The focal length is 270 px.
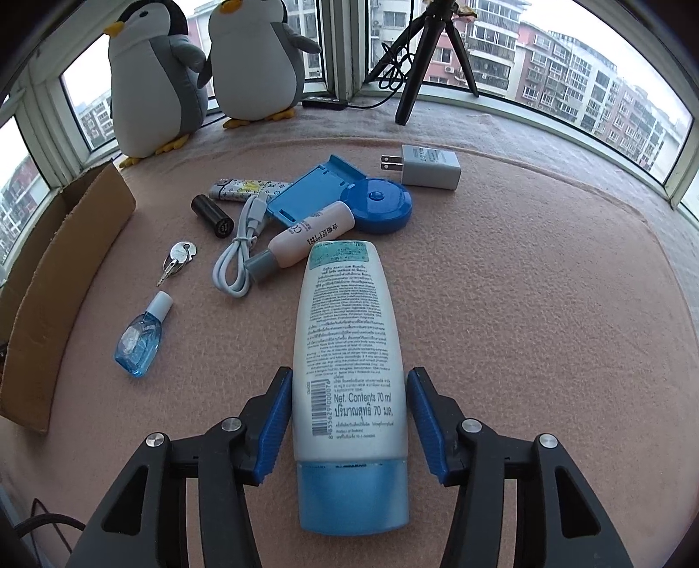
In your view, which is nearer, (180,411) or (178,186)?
(180,411)

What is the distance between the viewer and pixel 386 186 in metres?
0.178

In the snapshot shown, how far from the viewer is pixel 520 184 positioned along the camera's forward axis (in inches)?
8.23

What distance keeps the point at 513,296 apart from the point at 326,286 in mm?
115

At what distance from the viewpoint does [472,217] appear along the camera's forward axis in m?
0.181

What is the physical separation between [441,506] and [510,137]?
1.358 feet

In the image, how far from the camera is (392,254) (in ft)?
0.538

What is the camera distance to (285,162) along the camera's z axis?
22.5cm

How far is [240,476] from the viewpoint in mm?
61

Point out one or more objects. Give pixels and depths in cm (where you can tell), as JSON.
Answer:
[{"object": "blue cap", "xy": [353, 499], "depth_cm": 7.6}, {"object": "box", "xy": [66, 280]}, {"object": "small blue bottle", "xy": [140, 337], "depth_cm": 12.3}, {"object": "black cylinder", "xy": [212, 210], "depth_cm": 17.2}, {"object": "white cable", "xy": [240, 258]}, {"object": "blue case", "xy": [350, 197], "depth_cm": 17.4}]

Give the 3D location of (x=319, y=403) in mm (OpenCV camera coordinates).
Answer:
(-12, 37, 94)

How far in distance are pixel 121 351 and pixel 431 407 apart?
168 mm

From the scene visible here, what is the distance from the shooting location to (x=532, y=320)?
13.7cm

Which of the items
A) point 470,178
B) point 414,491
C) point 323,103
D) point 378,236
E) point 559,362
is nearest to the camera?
point 414,491

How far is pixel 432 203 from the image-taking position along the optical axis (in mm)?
189

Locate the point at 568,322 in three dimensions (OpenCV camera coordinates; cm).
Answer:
(14.4, 1.2, 13.5)

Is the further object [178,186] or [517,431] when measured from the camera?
[178,186]

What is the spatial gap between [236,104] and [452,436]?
1.321ft
